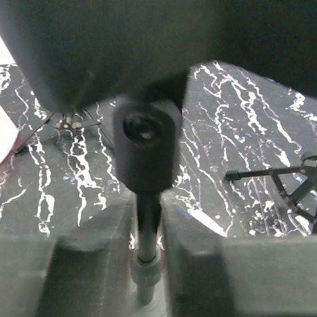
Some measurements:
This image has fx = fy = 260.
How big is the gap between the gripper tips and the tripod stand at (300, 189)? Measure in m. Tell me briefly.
The gap is 0.269 m.
